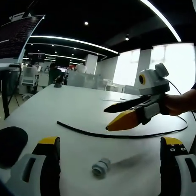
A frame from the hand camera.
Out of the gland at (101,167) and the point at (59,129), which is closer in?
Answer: gland at (101,167)
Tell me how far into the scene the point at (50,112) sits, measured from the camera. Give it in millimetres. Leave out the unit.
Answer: 293
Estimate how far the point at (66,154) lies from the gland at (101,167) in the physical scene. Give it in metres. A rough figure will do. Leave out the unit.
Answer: 0.07
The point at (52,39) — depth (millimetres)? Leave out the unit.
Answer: 3847
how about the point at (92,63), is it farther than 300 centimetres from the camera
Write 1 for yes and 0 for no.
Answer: 1
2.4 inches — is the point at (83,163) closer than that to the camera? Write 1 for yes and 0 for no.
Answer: 0
